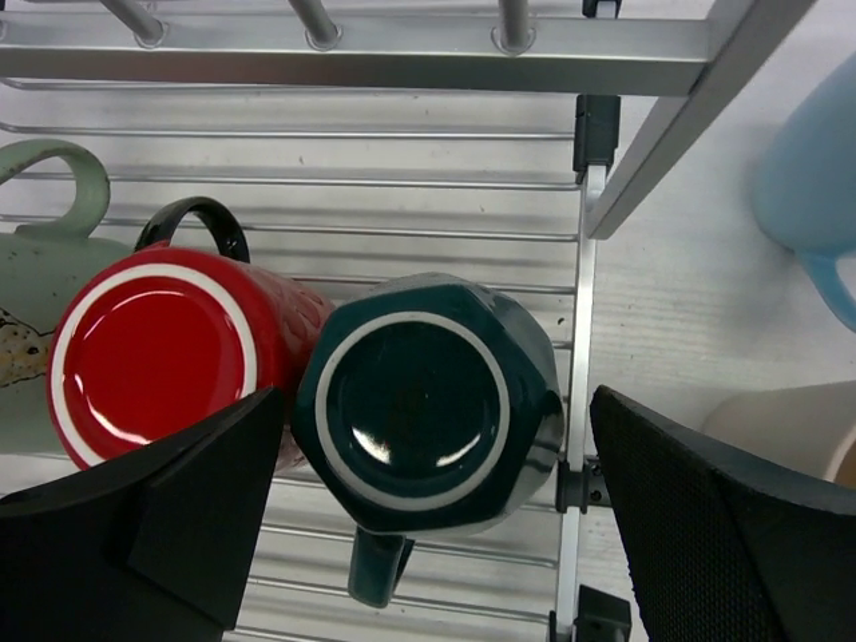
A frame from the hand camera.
Input: Determine which of the dark teal cup at (430, 424) and the beige cup at (800, 428) is farther from the gripper's fingertips and name it.
Output: beige cup
Input: For the beige cup at (800, 428) to end up at the red cup at (179, 331), does it shift right or left?
Output: left
Input: Which direction in the image, down or up, should the red cup at (179, 331) be moved toward the beige cup at (800, 428)?
Output: down
